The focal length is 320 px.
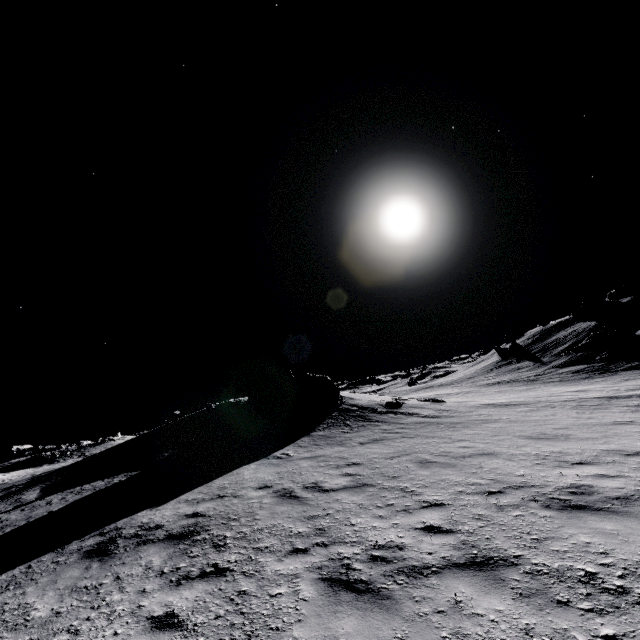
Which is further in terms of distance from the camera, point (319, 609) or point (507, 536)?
point (507, 536)

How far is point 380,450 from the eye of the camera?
1154 centimetres

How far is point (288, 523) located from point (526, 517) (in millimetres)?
4344

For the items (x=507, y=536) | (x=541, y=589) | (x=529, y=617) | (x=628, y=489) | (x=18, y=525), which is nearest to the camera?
(x=529, y=617)

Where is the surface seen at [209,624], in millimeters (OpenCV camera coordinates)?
(-1352, 3724, 3914)

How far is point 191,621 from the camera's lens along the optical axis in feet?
13.2

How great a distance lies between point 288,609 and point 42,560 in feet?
22.1

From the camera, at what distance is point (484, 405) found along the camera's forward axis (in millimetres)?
21531

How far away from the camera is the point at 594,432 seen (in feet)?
34.4

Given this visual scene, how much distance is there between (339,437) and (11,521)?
1231 centimetres

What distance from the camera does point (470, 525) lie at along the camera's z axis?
17.6ft

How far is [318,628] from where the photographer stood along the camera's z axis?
352cm

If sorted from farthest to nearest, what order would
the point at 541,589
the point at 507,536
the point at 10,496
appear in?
the point at 10,496 → the point at 507,536 → the point at 541,589

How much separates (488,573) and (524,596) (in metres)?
0.52

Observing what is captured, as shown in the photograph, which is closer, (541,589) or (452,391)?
(541,589)

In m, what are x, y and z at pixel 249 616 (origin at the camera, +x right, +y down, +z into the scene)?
(-0.86, 3.63, 3.92)

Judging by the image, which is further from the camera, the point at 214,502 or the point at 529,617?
the point at 214,502

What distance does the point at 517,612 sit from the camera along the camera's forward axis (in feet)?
11.0

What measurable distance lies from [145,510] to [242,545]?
16.2 feet

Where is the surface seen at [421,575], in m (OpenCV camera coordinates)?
(1.33, 3.35, 4.20)

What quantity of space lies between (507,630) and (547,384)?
3649cm

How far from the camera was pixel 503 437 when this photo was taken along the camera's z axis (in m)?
11.2

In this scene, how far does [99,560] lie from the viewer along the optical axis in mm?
6410
